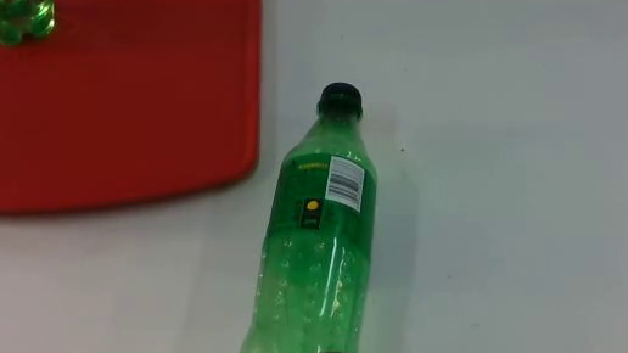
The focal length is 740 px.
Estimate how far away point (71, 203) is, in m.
0.478
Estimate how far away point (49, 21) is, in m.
0.596
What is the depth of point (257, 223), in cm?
48.8
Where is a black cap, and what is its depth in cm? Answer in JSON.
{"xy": [341, 100], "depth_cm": 50.4}
